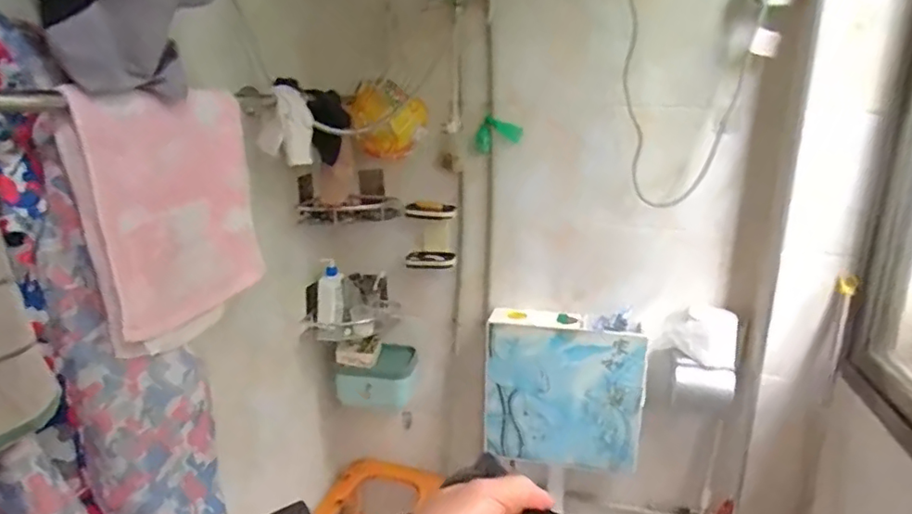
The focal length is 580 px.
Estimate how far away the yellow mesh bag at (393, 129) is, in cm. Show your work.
Opposite edges: (347, 110), (428, 110)
Real size ≈ 16.9 cm
Size in pixels = 428 - 347 = 81 px
Depth = focal length * real size / size in pixels = 580 * 16.9 / 81 = 121.0 cm
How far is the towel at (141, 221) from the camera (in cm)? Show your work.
Opposite edges: (69, 85), (150, 355)
Real size ≈ 37.5 cm
Size in pixels = sqrt((150 - 69)^2 + (355 - 85)^2) = 282 px
Depth = focal length * real size / size in pixels = 580 * 37.5 / 282 = 77.1 cm
